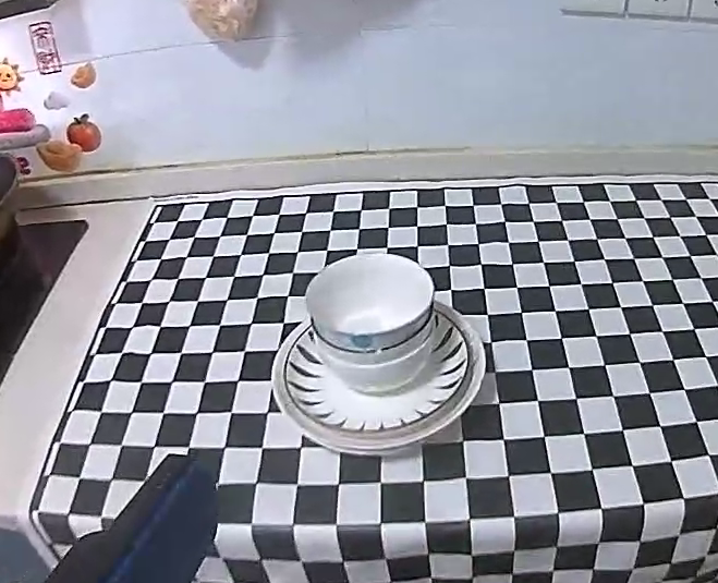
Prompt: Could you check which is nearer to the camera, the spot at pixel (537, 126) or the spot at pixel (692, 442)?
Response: Looks like the spot at pixel (692, 442).

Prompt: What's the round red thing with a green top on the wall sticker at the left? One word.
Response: Tomato

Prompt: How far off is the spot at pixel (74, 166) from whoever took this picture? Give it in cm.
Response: Maybe 99.6 cm.

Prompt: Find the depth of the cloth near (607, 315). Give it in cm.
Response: The depth is 71.1 cm.

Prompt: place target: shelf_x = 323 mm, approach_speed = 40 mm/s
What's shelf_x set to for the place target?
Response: 323 mm

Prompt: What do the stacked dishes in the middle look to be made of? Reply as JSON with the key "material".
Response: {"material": "ceramic"}

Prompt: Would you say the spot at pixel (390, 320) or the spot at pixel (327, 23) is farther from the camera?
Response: The spot at pixel (327, 23) is further away.

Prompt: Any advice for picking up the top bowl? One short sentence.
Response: Grip it gently by the rim and lift straight up so it doesn't drag the bowl below.

